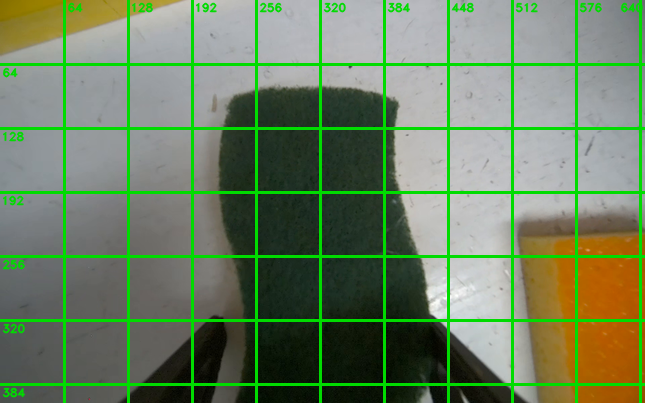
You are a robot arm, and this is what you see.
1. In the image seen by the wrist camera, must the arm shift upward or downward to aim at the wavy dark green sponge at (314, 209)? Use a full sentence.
In the wrist camera frame, the gripper points at the wavy dark green sponge at (314, 209) by going up.
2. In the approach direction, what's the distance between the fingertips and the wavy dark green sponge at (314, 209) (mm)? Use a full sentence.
Ignoring sideways offset, the wavy dark green sponge at (314, 209) is ahead of the fingertips along the gripper's axis by 10 millimetres.
